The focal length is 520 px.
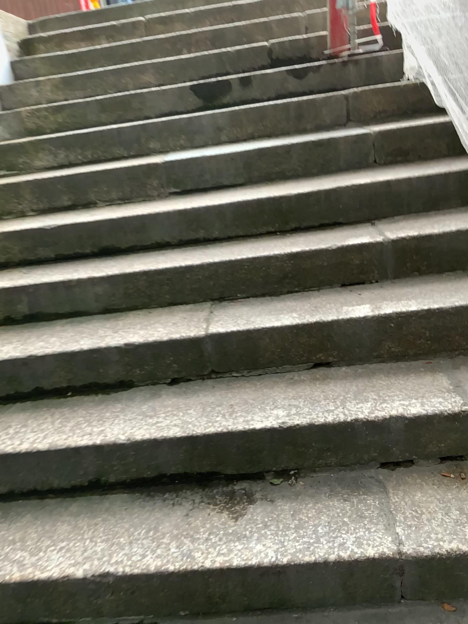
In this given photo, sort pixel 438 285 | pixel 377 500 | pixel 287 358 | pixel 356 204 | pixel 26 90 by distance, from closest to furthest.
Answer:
pixel 377 500, pixel 287 358, pixel 438 285, pixel 356 204, pixel 26 90

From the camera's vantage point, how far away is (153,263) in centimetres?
221

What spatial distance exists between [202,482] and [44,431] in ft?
1.82

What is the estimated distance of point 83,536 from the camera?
4.92 ft

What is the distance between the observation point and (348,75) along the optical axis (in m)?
3.13

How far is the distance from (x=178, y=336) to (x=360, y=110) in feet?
5.66

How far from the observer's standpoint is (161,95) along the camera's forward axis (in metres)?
3.31

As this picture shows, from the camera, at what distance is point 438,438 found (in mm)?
1555

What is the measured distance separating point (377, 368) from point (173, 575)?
93cm

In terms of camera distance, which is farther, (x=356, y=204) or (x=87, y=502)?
(x=356, y=204)

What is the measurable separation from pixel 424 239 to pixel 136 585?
1.55m

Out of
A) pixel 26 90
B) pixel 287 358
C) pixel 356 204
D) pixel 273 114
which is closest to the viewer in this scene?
pixel 287 358

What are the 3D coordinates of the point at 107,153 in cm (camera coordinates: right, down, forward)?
(-71, -86, 294)

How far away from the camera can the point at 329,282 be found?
6.78 feet

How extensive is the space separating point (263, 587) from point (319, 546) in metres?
0.18

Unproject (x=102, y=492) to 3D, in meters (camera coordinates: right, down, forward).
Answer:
(-0.42, 0.60, 1.66)

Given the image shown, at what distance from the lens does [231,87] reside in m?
3.28

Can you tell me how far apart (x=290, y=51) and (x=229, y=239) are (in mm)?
1781

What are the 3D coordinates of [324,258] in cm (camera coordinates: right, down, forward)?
(36, -18, 205)

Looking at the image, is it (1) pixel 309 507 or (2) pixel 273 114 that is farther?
(2) pixel 273 114

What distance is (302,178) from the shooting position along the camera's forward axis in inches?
99.3

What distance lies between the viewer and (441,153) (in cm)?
251

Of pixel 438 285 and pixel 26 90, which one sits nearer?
pixel 438 285
